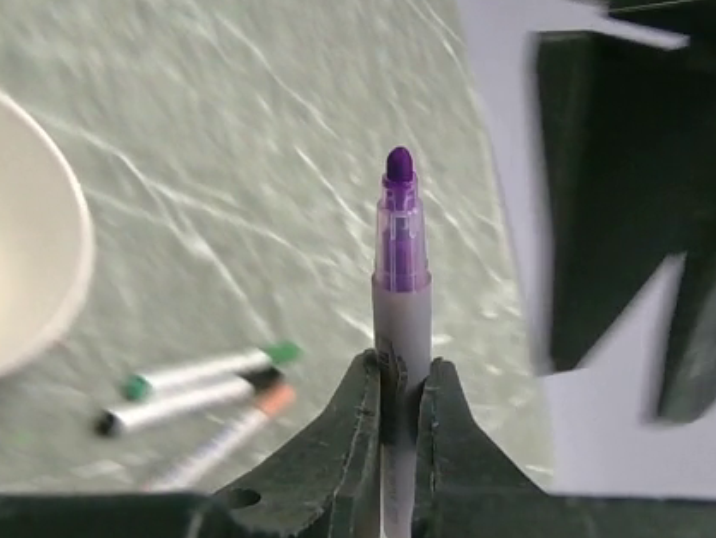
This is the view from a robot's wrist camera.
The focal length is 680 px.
Need depth of the point at column 333, row 364 from the camera. Give it in cm. No need to be exact. Return JSON. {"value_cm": 48}
Tell me the distance from the viewpoint to the point at column 23, row 280. Give it in cm. No need to be exact. Return JSON. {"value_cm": 29}
whats closer to the camera the point at column 465, row 372 or the point at column 216, row 261
Return JSON. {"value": "point at column 216, row 261"}
Please compare the point at column 377, row 280 and the point at column 427, row 21 and say which is nearer to the camera. Return JSON. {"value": "point at column 377, row 280"}
What's the depth of the point at column 624, row 348 in this frame (cm)? No need to be exact. Return JSON. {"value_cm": 72}
